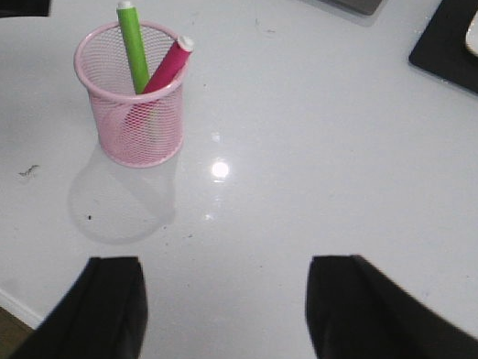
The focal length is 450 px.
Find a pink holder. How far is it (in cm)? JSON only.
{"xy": [139, 128], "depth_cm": 37.2}
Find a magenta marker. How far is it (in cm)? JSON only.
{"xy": [174, 60], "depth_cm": 34.4}
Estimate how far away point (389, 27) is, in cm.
54.9
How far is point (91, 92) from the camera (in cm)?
34.4
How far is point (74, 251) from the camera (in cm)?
37.5
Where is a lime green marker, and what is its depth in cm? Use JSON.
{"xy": [129, 24], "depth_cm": 36.5}
